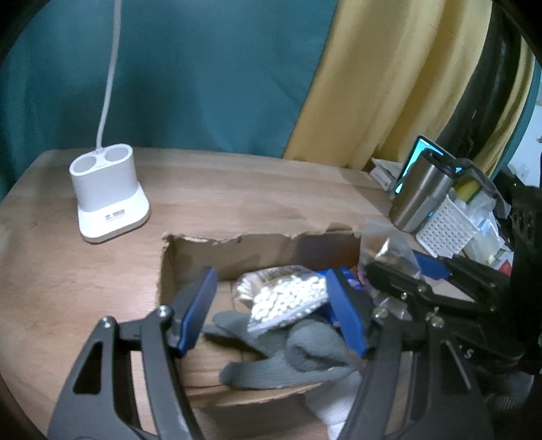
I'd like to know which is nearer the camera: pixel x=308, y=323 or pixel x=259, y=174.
pixel x=308, y=323
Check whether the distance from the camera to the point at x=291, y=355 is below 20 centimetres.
yes
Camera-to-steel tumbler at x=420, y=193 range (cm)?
30.7 centimetres
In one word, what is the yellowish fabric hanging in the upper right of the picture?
Curtain
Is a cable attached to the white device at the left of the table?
Yes, a white cable extends upward from the device.
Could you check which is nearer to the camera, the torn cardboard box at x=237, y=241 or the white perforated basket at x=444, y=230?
the torn cardboard box
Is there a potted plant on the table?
No, there is not.
